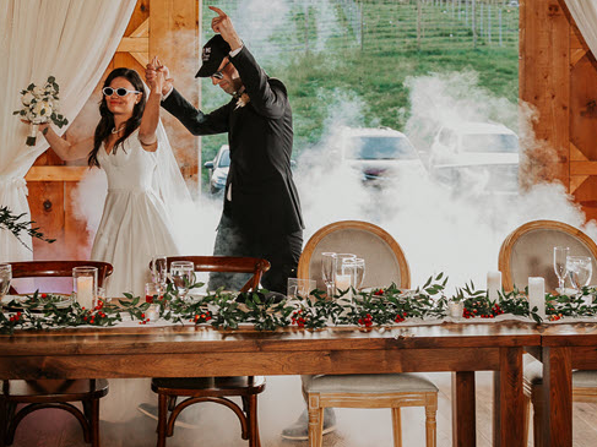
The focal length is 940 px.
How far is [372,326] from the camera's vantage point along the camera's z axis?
116 inches

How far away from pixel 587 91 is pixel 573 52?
0.25 metres

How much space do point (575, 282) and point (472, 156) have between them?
2.87 m

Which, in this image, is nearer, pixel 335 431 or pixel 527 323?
pixel 527 323

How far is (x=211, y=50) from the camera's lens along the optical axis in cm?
479

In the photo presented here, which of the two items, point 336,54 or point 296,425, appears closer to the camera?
point 296,425

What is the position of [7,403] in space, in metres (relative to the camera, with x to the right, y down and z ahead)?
(-0.96, 0.59, 3.04)

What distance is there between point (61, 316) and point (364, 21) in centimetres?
454

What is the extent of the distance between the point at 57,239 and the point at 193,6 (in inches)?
61.9

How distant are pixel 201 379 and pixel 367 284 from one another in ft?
3.01

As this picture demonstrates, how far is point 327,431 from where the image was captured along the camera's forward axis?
4.09 metres

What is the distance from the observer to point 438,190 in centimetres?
598

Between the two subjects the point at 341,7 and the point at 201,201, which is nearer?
the point at 201,201

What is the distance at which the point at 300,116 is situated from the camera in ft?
21.5

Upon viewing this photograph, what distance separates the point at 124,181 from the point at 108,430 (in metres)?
1.24

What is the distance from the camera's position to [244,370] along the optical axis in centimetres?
279

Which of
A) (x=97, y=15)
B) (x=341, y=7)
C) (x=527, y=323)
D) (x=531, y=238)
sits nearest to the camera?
(x=527, y=323)

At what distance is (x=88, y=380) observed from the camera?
127 inches

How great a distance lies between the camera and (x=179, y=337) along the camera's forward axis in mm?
2787

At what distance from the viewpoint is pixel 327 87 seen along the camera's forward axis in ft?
22.2

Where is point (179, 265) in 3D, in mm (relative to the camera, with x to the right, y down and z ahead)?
(-391, 137, 3058)

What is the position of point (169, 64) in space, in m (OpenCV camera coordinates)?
(-0.75, -0.93, 5.39)

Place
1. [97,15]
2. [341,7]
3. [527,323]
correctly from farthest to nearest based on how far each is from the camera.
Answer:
1. [341,7]
2. [97,15]
3. [527,323]
